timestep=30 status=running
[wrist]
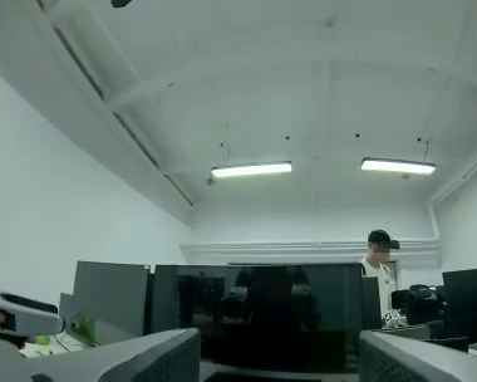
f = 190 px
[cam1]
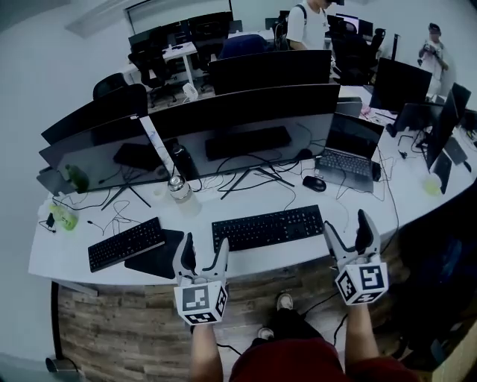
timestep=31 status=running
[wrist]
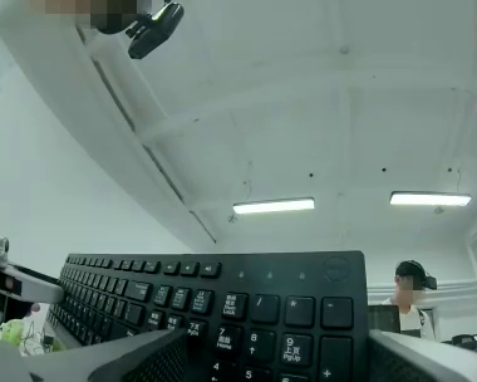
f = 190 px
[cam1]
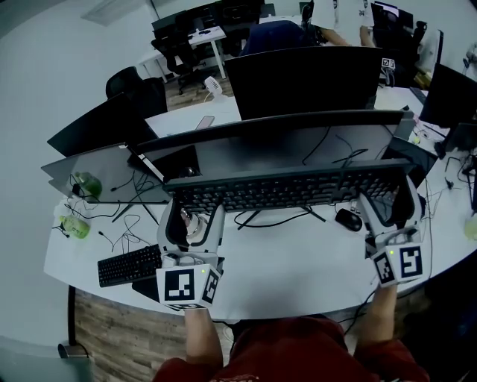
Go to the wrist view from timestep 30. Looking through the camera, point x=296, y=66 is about 2.12 m away.
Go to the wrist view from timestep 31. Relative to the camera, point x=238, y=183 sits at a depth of 3.35 m.
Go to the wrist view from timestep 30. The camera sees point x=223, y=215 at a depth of 4.31 m.
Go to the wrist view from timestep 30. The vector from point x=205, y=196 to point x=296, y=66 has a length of 3.37 m.
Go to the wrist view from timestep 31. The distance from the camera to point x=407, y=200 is 1.83 m.
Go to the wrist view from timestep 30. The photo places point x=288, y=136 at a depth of 2.99 m.
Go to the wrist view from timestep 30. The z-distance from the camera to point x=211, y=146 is 3.38 m.
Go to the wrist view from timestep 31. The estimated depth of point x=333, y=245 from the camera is 3.19 m.
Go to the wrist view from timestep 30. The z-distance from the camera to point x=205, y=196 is 4.68 m.
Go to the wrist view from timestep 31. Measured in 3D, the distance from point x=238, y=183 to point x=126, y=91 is 2.26 m.
